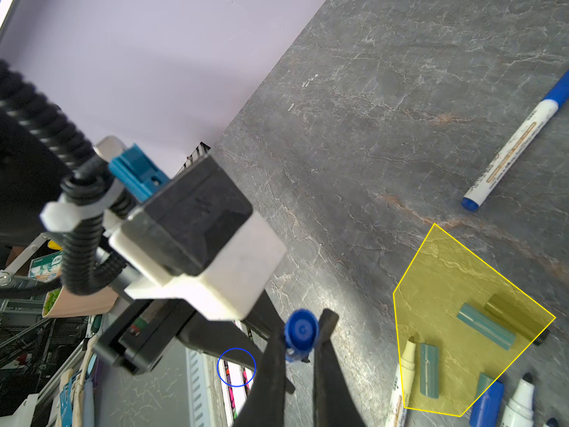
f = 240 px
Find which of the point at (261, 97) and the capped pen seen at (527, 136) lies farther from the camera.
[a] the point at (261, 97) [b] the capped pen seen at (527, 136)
[a]
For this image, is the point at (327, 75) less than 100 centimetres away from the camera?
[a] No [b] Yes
[b]
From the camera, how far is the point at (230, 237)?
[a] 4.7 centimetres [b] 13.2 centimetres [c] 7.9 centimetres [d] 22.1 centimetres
[c]
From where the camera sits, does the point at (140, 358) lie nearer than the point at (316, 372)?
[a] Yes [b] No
[b]
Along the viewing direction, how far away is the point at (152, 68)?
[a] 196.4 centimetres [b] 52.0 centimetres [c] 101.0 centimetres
[b]
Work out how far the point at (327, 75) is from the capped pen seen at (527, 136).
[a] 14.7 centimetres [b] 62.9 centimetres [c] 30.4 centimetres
[c]
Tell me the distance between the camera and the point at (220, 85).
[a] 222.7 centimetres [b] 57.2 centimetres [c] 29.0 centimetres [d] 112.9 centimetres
[b]
